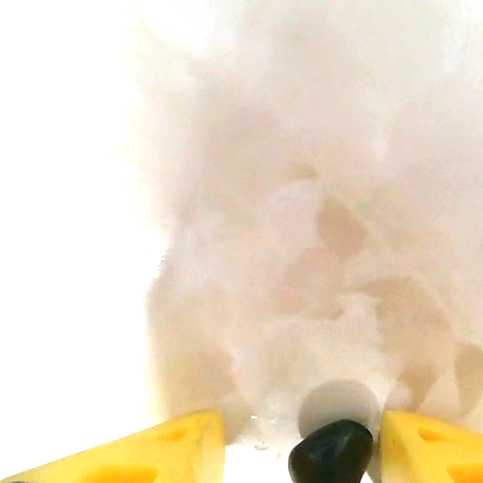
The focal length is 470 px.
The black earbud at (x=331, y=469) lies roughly 0.9 centimeters from the fingertips.
